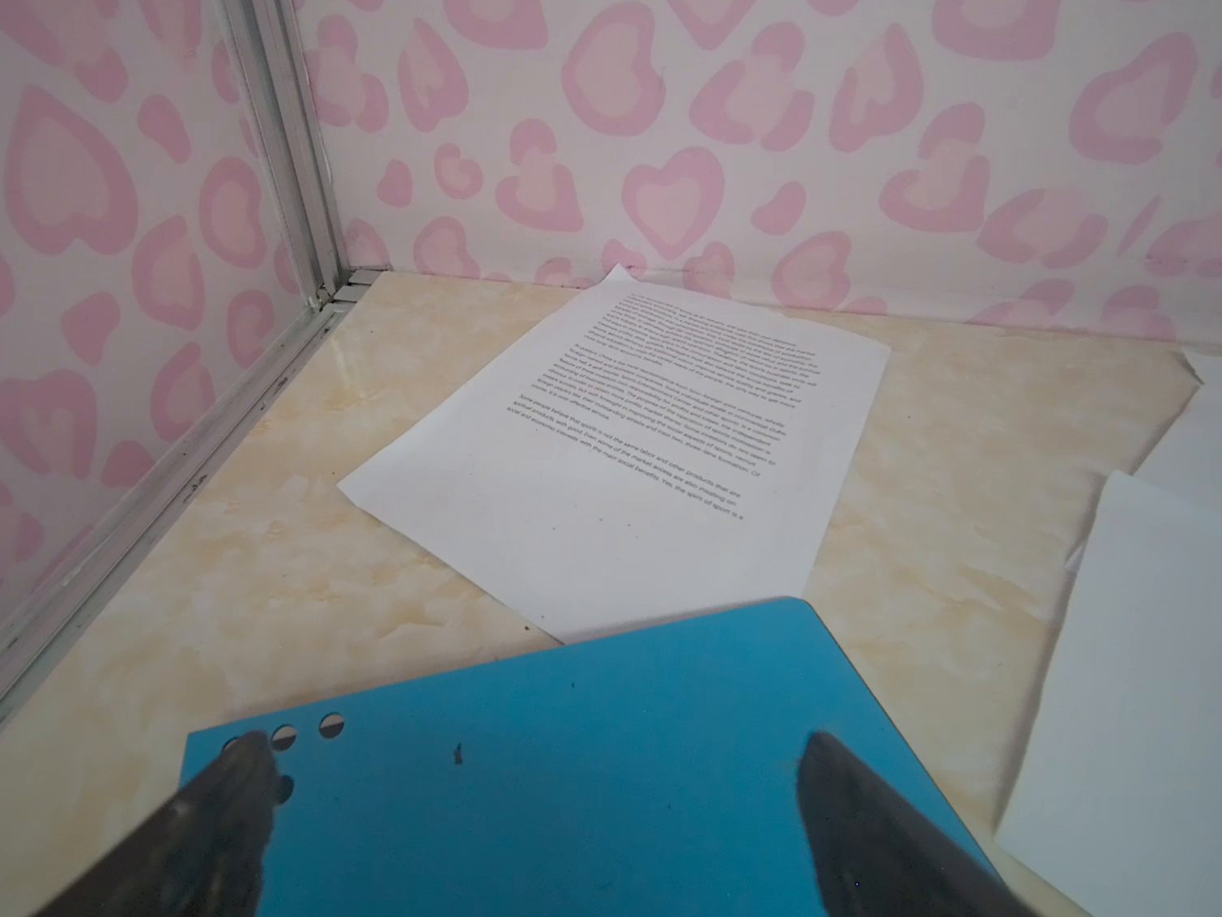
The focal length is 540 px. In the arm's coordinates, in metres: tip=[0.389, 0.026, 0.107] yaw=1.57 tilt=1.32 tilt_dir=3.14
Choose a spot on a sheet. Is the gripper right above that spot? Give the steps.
Sheet: at (619, 478)
Spot straight below the gripper: (527, 901)
Offset right in the image ≈ 0.049 m
Offset up in the image ≈ 0.165 m
Image right, in the arm's axes = (cos(yaw), sin(yaw)) = (cos(1.57), sin(1.57)) = (0.001, 1.000)
Image up, in the arm's axes = (-sin(yaw), cos(yaw)) = (-1.000, 0.001)
Move = offset right × image right + offset up × image up = 0.049 × (0.001, 1.000) + 0.165 × (-1.000, 0.001) = (-0.165, 0.049) m
Target = tip + move = (0.389, 0.026) + (-0.165, 0.049) = (0.224, 0.075) m
Length of the move = √((-0.165)² + 0.049²) = 0.172 m
Lined up (within 0.02 m)? 0.172 ≥ 0.02, so no
